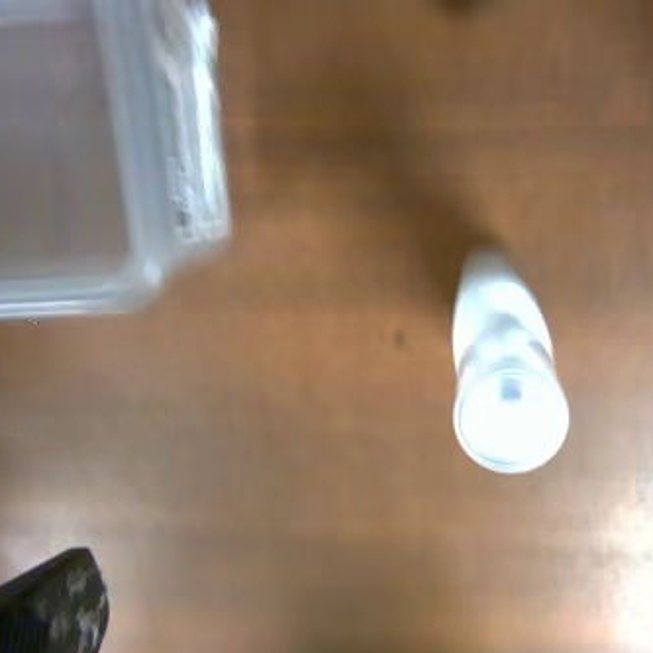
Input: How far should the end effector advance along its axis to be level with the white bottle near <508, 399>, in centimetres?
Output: 7.7 centimetres
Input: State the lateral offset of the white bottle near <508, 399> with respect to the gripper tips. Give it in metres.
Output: Right by 0.026 metres
